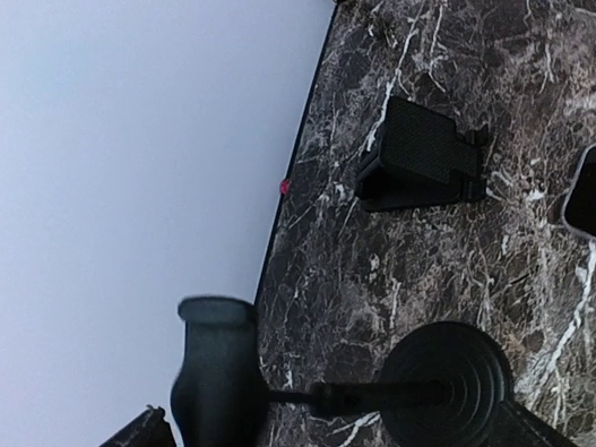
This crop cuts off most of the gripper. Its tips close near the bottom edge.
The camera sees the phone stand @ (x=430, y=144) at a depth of 31 cm.
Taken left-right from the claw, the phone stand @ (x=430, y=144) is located 8 cm to the right.
